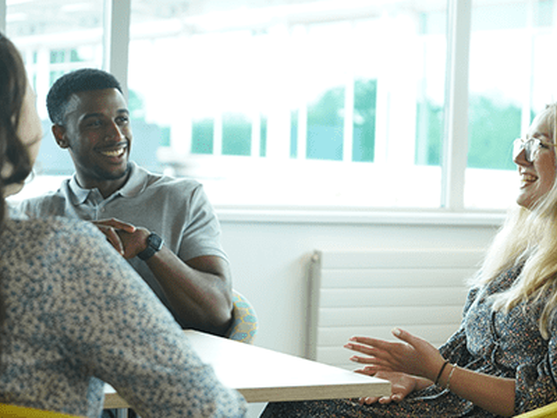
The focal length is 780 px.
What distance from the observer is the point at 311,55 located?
11.6 feet

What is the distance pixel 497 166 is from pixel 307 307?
48.7 inches

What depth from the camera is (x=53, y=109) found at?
2379 mm

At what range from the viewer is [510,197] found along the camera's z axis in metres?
3.85

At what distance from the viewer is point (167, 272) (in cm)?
195

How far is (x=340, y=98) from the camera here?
141 inches

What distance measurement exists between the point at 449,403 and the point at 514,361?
183 millimetres

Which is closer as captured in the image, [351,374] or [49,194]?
[351,374]

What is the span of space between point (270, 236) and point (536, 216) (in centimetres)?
164

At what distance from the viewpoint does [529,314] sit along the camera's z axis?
163 cm

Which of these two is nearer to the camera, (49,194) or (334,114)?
(49,194)

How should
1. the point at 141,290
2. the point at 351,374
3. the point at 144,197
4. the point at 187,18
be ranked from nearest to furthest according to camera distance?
1. the point at 141,290
2. the point at 351,374
3. the point at 144,197
4. the point at 187,18

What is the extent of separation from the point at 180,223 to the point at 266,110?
4.48ft

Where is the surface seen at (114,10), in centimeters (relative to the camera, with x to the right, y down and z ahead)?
(-66, -80, 314)

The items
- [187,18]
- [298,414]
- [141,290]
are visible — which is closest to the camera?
[141,290]

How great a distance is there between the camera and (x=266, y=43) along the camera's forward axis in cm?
346

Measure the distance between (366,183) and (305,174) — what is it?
31cm

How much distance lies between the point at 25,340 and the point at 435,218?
2803mm

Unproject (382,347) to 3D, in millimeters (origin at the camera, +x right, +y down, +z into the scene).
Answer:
(228, 304, 1704)

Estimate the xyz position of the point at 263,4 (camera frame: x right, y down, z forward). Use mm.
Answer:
(-65, -903, 3442)

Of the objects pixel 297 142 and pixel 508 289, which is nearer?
pixel 508 289

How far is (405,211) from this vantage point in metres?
3.68

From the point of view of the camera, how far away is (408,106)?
3701mm
